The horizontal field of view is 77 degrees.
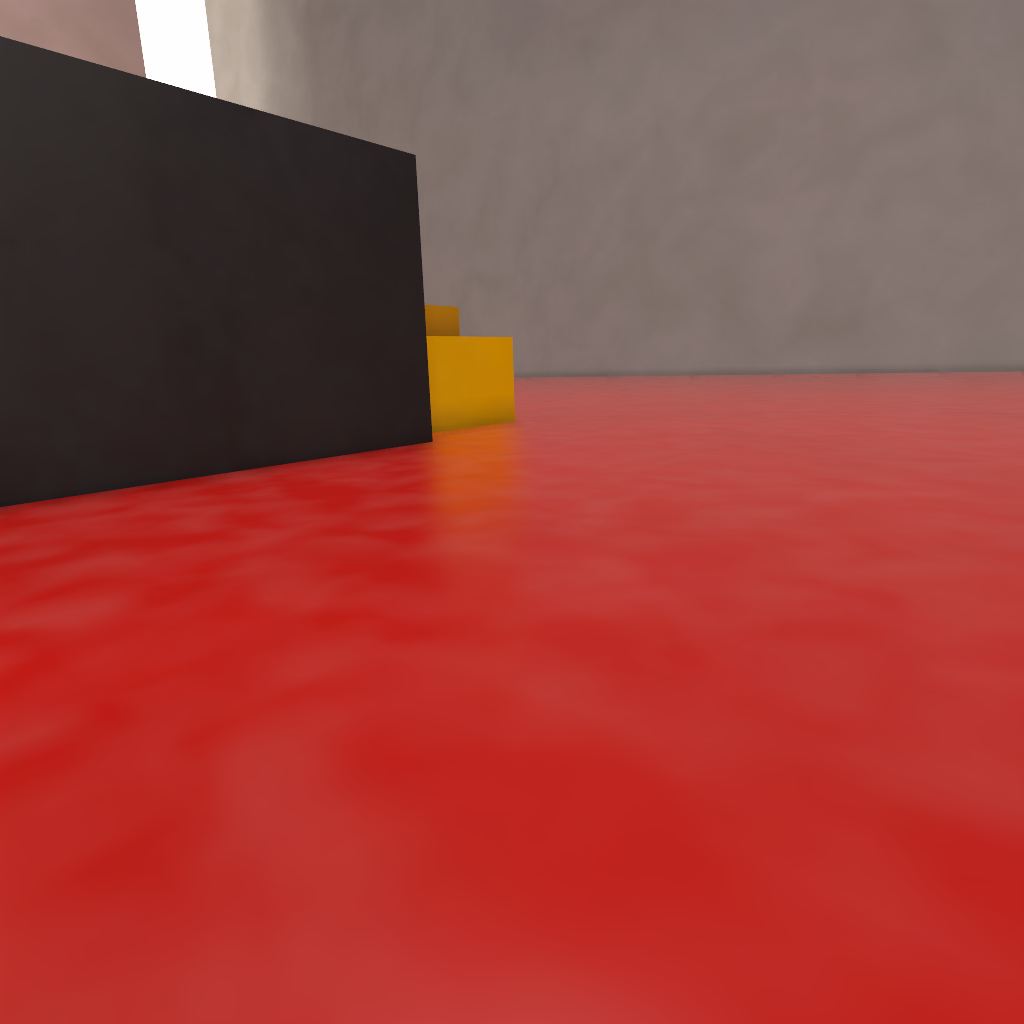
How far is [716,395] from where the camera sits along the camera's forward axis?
151.6 centimetres

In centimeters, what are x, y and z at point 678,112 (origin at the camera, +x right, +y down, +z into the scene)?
(77.9, -187.0, 298.3)

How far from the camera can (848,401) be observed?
120.5 centimetres

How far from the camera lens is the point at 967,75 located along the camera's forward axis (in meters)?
2.30

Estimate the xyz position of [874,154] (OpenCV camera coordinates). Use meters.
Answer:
(1.434, -1.414, 2.522)

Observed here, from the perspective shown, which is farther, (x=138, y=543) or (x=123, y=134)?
(x=123, y=134)

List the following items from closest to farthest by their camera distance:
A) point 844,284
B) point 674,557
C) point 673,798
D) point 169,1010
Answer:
point 169,1010, point 673,798, point 674,557, point 844,284

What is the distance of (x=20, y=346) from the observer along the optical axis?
1.528ft

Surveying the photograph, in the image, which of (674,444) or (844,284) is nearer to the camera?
(674,444)

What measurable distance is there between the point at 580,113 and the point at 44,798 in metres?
3.84

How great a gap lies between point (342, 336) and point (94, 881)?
2.011 feet

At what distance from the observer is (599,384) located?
241.5cm

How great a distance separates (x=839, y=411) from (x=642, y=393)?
73.3 centimetres

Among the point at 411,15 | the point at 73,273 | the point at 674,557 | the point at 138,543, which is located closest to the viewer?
the point at 674,557

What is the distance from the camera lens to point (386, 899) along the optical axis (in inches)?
4.44

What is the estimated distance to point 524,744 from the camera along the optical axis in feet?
0.52

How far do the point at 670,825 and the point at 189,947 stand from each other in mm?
89

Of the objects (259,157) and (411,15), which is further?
(411,15)

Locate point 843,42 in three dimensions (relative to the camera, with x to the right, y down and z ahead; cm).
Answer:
(130.9, -185.4, 251.7)

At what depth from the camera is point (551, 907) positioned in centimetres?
11.0

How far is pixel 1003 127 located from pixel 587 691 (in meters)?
3.05

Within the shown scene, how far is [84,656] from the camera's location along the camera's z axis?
8.45 inches

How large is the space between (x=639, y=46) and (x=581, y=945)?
377.4 cm
